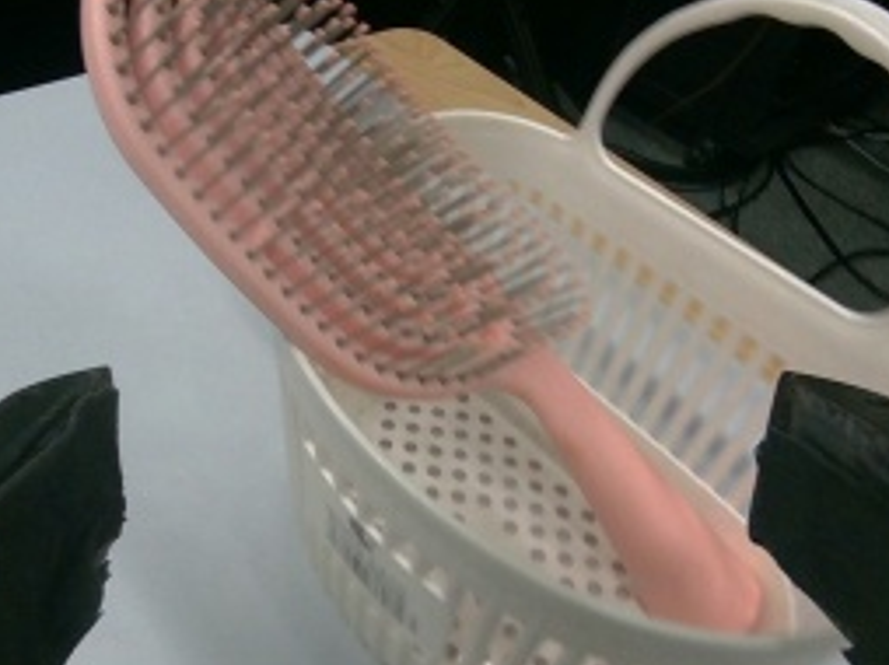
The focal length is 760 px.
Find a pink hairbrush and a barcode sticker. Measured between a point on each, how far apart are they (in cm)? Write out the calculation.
Pink hairbrush: at (404, 271), depth ~ 16.3 cm
Barcode sticker: at (404, 596), depth ~ 16.0 cm
Offset across the image ~ 6.9 cm
Depth offset = 16.3 - 16.0 = 0.3 cm
Straight-line distance = sqrt(offset across the image**2 + depth offset**2) = sqrt(6.9**2 + 0.3**2) = 6.9 cm
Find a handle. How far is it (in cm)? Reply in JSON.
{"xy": [817, 8], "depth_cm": 14.9}
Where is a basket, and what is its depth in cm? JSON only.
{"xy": [460, 554], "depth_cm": 13.1}
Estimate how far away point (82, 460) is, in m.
0.080
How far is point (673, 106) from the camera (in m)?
1.368
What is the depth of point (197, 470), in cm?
24.9
